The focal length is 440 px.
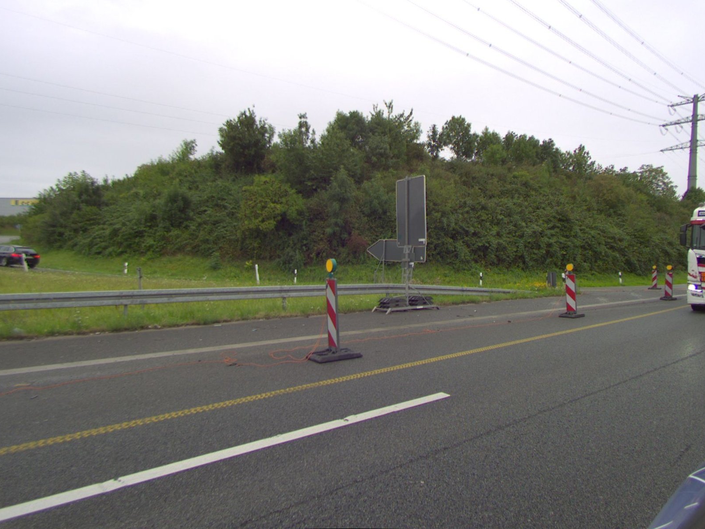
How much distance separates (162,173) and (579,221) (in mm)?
42934

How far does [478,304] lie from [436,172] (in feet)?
92.8

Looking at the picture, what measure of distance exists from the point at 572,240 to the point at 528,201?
5.65 meters

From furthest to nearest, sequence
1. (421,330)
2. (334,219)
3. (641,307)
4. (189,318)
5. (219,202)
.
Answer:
1. (219,202)
2. (334,219)
3. (641,307)
4. (189,318)
5. (421,330)

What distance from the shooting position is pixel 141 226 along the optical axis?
35449 millimetres

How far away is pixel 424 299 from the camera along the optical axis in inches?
536

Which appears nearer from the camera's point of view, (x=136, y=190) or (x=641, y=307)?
(x=641, y=307)

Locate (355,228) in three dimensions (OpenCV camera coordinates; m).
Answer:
(0.20, -2.64, 33.00)

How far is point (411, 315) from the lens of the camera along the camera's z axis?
38.9 ft

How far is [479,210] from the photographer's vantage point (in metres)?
36.7

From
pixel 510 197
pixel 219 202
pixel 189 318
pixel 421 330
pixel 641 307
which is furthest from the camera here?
pixel 510 197

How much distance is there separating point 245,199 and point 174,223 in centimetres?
616

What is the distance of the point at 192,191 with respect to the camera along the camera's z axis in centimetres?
3610

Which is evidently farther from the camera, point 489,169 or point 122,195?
point 489,169

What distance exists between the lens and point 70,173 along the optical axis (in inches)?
1953

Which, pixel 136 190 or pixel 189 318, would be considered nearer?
pixel 189 318

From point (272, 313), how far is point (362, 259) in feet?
69.7

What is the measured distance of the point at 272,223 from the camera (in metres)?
31.7

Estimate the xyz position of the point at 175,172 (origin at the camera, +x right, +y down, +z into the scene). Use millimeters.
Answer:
(-17960, -9028, 44301)

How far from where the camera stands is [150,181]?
43186mm

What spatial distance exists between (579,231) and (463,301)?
29.1 metres

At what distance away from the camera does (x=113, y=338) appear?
8029 millimetres

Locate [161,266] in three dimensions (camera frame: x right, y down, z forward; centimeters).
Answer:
(-1430, 14, 3282)
